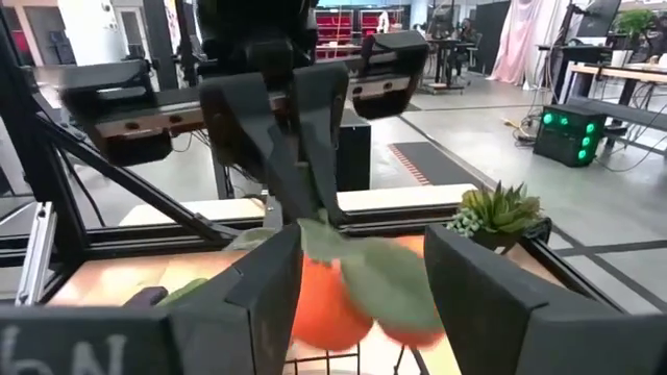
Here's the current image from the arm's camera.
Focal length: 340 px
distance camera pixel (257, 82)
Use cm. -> 16.0
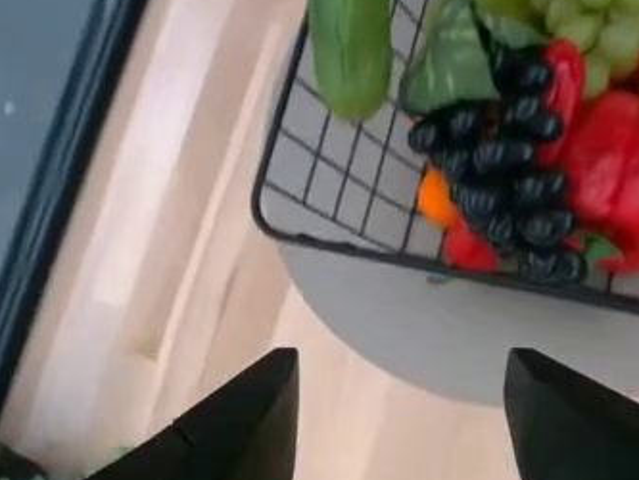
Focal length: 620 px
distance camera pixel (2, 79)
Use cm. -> 218.8
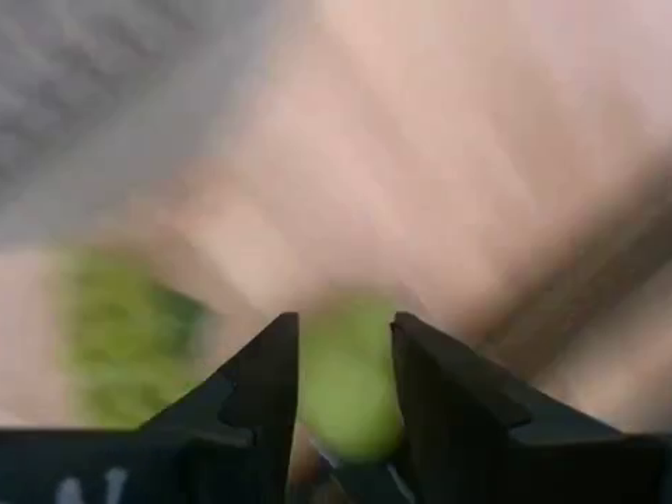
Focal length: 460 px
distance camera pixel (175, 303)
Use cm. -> 27.7
